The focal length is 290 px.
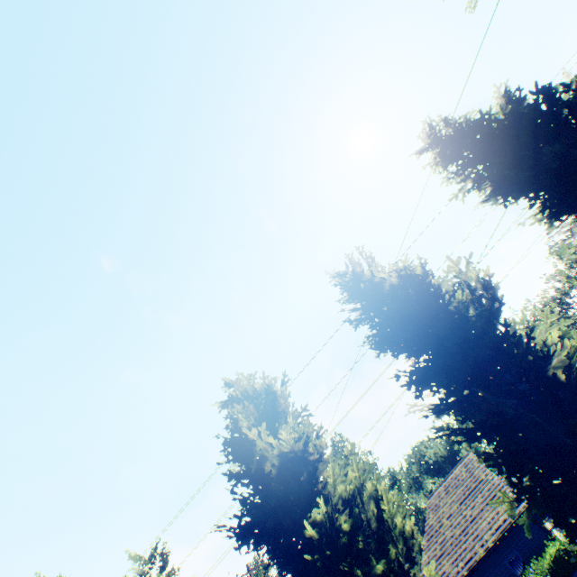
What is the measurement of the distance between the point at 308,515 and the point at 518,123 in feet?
36.6

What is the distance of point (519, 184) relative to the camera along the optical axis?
7855mm

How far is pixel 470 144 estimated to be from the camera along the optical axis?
26.2 ft

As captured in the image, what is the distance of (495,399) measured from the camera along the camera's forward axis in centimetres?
519

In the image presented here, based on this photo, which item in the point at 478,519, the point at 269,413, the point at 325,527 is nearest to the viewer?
the point at 325,527

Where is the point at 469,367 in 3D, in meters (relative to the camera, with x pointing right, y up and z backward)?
(3.69, -1.61, -5.89)

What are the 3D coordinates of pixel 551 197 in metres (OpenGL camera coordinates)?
(6.26, 2.16, -6.87)

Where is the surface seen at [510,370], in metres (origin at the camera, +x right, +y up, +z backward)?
(4.72, -1.75, -6.13)

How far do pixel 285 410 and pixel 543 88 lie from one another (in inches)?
429

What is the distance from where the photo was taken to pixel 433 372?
6262 millimetres

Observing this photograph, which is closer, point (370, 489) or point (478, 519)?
point (370, 489)

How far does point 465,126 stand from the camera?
9.30 metres

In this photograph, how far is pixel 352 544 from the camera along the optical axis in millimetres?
5992

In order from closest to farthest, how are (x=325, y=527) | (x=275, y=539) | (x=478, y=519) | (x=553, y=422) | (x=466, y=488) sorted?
(x=553, y=422), (x=325, y=527), (x=275, y=539), (x=478, y=519), (x=466, y=488)

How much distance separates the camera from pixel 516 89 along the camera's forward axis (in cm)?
800

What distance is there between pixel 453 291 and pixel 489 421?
2.80 metres

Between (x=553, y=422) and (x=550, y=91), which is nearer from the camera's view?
(x=553, y=422)

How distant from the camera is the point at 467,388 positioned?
627 centimetres

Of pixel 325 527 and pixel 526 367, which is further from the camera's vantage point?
pixel 325 527

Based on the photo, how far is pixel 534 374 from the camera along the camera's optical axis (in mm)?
5434

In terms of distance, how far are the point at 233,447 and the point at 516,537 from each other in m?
22.3

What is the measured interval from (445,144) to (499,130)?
1.84 m

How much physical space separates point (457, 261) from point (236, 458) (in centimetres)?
764
